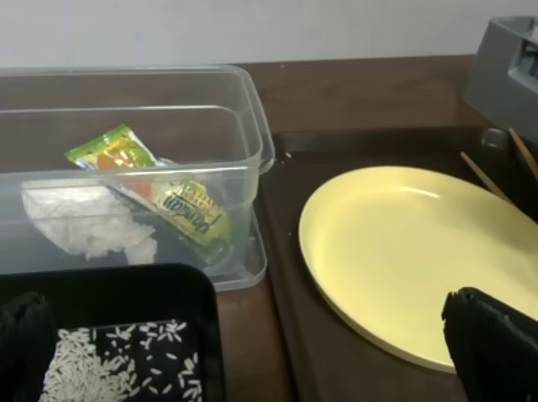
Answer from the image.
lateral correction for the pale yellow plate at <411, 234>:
Right.
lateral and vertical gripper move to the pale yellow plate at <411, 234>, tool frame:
Right by 126 millimetres, then down by 128 millimetres.
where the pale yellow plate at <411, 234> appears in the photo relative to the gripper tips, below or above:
Above.
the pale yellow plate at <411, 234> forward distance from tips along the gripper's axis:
207 millimetres.
